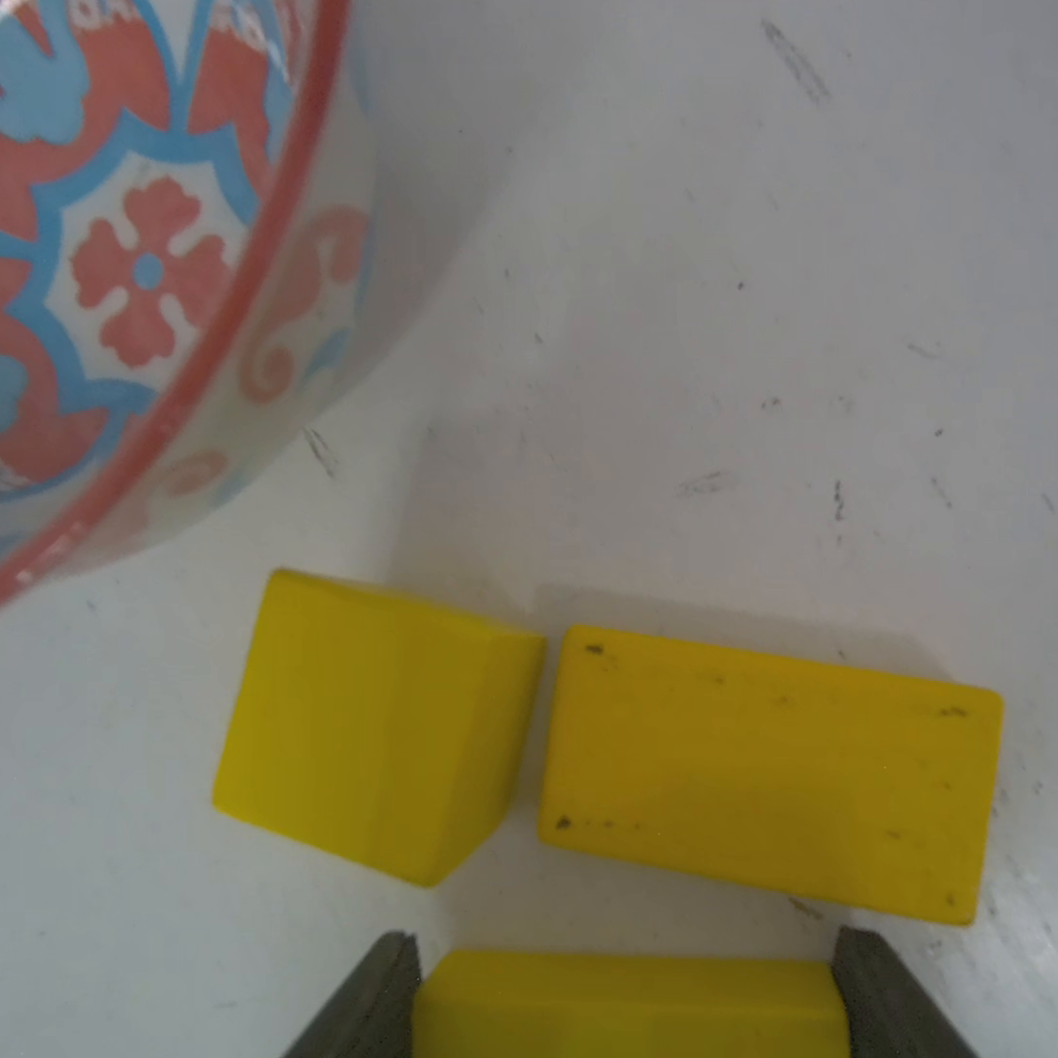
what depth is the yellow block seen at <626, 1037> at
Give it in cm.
Maybe 7.8 centimeters.
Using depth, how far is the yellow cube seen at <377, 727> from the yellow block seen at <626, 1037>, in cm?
Close to 4.6 centimeters.
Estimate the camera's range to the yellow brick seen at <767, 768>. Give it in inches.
3.4 inches from the camera.
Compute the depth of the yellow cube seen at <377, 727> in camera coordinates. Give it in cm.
That's 7.6 centimeters.
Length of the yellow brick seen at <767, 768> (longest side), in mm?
57 millimeters or so.
